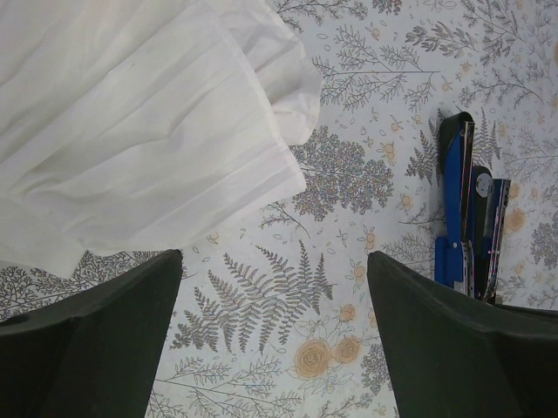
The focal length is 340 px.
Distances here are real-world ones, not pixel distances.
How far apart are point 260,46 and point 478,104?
28.4 cm

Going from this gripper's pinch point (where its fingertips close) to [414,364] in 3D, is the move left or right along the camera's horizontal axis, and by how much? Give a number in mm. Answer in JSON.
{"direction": "right", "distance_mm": 43}

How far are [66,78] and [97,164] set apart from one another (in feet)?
0.189

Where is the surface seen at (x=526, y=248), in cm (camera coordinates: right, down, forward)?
(33.3, 4.8, 45.5)

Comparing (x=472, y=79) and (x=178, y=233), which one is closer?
(x=178, y=233)

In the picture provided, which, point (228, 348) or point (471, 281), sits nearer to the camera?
point (228, 348)

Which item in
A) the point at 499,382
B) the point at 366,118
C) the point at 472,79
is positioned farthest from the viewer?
the point at 472,79

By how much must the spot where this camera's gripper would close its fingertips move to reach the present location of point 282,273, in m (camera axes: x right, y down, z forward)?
(0.005, 0.037, 0.165)

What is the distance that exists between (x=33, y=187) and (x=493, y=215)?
1.417 ft

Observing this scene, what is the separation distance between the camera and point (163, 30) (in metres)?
0.225

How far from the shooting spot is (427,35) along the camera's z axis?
367mm

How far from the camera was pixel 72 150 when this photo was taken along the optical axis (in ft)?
0.719

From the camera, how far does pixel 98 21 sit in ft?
0.714

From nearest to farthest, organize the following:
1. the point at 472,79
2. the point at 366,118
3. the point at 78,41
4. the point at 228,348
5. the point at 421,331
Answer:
1. the point at 421,331
2. the point at 78,41
3. the point at 228,348
4. the point at 366,118
5. the point at 472,79

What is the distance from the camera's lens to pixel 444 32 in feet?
1.234

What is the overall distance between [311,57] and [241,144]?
0.396 feet

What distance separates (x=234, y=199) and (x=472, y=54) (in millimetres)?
342

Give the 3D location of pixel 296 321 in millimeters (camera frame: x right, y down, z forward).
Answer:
(14, 103, 323)

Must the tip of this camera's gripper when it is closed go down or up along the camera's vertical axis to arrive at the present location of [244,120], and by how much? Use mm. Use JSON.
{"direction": "up", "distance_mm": 88}

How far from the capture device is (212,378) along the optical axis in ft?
0.964

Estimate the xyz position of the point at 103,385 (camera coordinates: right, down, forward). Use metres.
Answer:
(-0.045, 0.044, 0.085)

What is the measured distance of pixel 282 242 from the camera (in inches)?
12.32

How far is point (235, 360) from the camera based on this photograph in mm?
301

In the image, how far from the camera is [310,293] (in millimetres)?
328

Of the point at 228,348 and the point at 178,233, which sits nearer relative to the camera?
the point at 178,233

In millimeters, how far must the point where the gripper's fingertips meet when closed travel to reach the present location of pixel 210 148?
131

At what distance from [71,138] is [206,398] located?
0.234 metres
